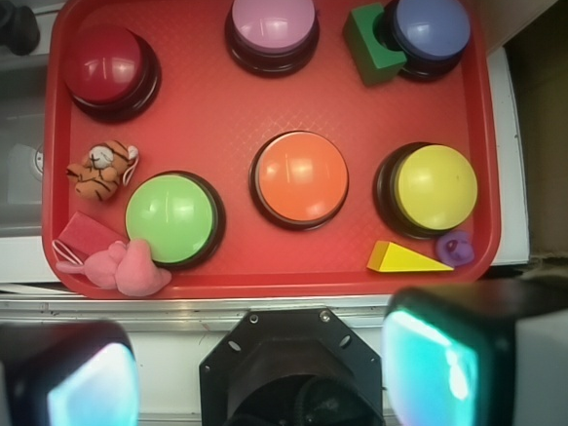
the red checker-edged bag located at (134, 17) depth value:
Red checker-edged bag not found.
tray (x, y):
(219, 269)
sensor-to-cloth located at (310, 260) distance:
No cloth in this image.
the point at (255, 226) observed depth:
28.4 centimetres.
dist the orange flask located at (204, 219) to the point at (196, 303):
Not in this picture.
